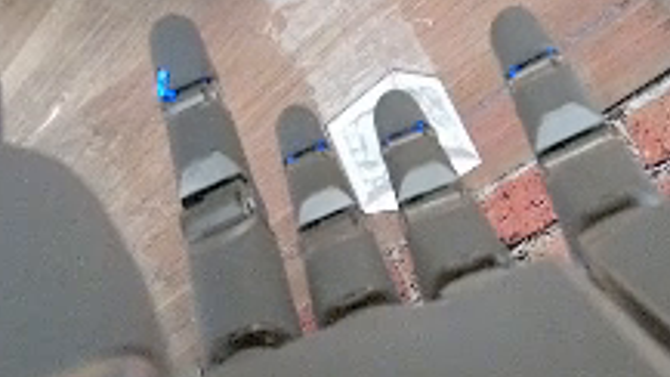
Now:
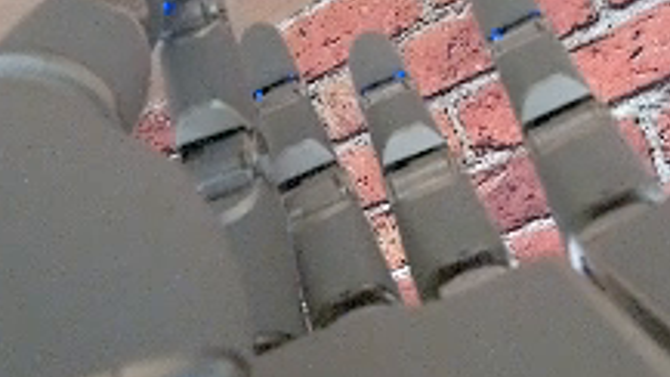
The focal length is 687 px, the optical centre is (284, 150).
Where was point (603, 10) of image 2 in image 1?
out of view
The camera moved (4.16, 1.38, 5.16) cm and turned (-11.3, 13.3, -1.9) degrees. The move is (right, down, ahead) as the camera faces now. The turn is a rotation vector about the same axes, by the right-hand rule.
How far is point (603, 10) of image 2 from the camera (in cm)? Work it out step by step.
Same point in image 1: out of view, so can't triangulate
Depth by eye ≈ 60.4 cm
